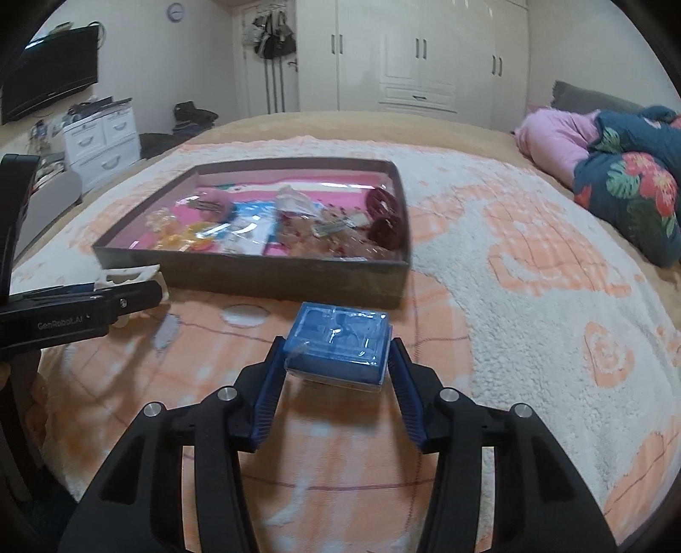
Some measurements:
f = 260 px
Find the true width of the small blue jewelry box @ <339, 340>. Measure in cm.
roughly 4.2 cm
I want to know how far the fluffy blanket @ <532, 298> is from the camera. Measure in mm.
roughly 168 mm
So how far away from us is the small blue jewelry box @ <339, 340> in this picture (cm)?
roughly 10.3 cm
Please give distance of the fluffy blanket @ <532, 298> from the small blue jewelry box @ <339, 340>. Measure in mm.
roughly 169 mm
